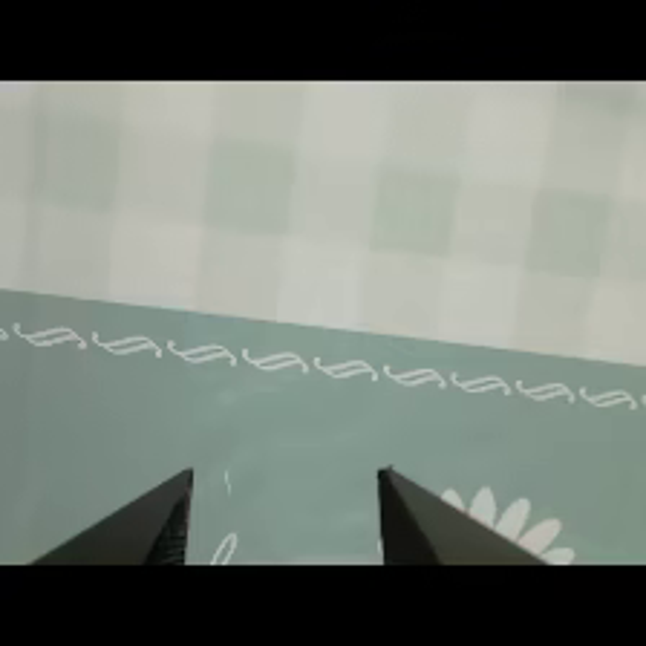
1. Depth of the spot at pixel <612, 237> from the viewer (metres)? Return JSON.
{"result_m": 0.336}
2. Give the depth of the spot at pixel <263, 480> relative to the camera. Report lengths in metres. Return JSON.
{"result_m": 0.333}
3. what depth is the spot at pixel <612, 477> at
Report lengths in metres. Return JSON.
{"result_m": 0.357}
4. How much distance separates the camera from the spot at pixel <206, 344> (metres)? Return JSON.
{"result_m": 0.320}
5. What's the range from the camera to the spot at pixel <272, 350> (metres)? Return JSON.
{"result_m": 0.324}
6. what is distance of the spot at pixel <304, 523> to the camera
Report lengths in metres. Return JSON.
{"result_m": 0.338}
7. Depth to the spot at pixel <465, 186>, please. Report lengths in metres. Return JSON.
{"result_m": 0.322}
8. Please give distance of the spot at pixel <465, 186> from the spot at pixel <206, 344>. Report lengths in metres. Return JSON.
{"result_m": 0.148}
